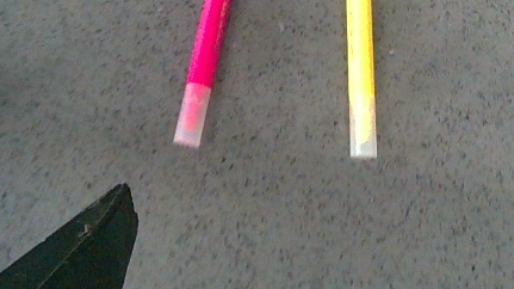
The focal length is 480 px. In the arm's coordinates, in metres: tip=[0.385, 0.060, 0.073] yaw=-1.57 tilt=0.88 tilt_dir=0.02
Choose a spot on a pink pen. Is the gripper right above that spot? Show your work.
Pink pen: at (216, 10)
Going straight down, the gripper lands at: (303, 244)
Error right in the image ≈ -0.054 m
Error up in the image ≈ 0.138 m
Image right, in the arm's axes = (cos(yaw), sin(yaw)) = (cos(-1.57), sin(-1.57)) = (0.001, -1.000)
Image up, in the arm's axes = (-sin(yaw), cos(yaw)) = (1.000, 0.001)
Move = error right * image right + error up * image up = -0.054 * (0.001, -1.000) + 0.138 * (1.000, 0.001) = (0.138, 0.054) m
Goal = tip + move = (0.385, 0.060) + (0.138, 0.054) = (0.523, 0.114) m
Distance to move = sqrt(0.138^2 + 0.054^2) = 0.148 m
Lined up (within 0.02 m)? 0.148 >= 0.02, so no
